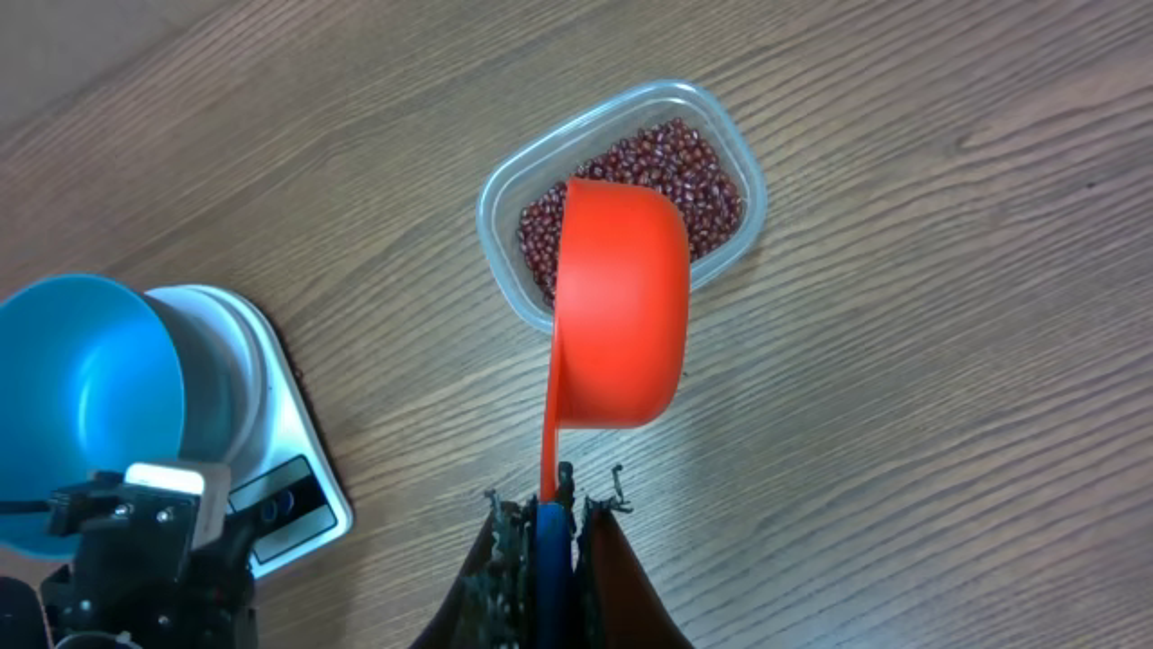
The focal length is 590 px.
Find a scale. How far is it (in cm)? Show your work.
Location: (274, 458)
Edges: (206, 285), (305, 551)
Size in the image = sqrt((305 - 206)^2 + (551 - 285)^2) = 284 px
Real size ≈ 20.5 cm
Depth = focal length * real size / size in the image = 590 * 20.5 / 284 = 42.6 cm
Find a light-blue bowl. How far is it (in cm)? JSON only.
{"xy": [114, 372], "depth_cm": 41.2}
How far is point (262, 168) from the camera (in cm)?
45.9
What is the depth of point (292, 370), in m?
0.435
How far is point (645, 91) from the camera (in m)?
0.336
